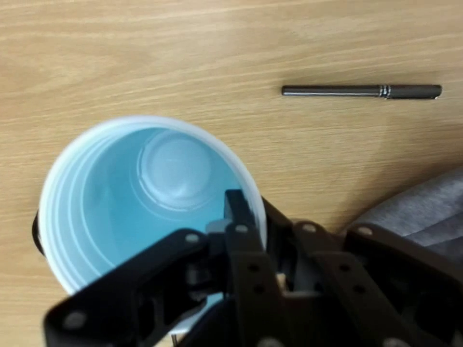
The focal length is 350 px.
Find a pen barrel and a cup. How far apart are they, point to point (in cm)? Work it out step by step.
Pen barrel: at (329, 90), depth ~ 32.2 cm
Cup: at (149, 206), depth ~ 22.0 cm
Difference across the image ~ 18.3 cm
Depth difference = 32.2 - 22.0 = 10.2 cm
Total distance = sqrt(difference across the image**2 + depth difference**2) = sqrt(18.3**2 + 10.2**2) = 21.0 cm
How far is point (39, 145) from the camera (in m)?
0.378
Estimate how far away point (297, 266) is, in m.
0.109
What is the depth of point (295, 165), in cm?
35.6
